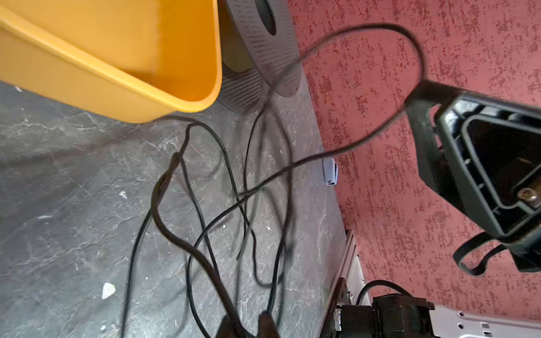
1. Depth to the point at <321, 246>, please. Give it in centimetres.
51.0 cm
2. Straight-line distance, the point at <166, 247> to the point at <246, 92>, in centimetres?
24.1 cm
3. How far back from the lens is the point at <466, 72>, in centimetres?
59.7 cm
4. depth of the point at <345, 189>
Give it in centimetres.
74.5 cm
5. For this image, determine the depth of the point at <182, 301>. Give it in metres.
0.195 m
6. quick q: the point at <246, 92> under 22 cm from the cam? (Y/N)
N
